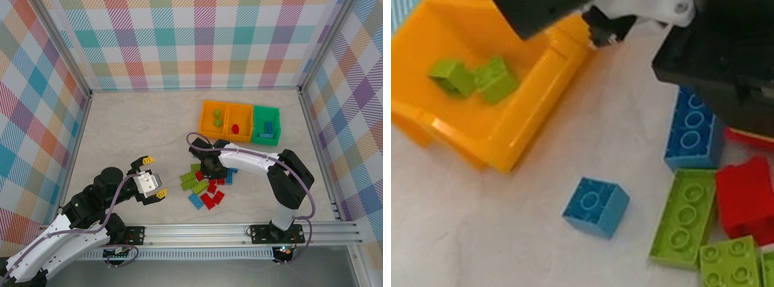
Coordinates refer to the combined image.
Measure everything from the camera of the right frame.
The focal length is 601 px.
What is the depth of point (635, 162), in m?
0.429
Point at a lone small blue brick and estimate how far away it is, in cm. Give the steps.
Pixel: (597, 205)
Edge pixels: (573, 194), (622, 219)
Size in the image = √((622 − 573)² + (219 − 194)²) = 55 px
Actual size ≈ 3.8 cm
Depth = focal length × actual size ÷ size in the image = 601 × 3.8 ÷ 55 = 41.5 cm
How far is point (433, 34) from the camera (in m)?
0.560
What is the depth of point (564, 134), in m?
0.480
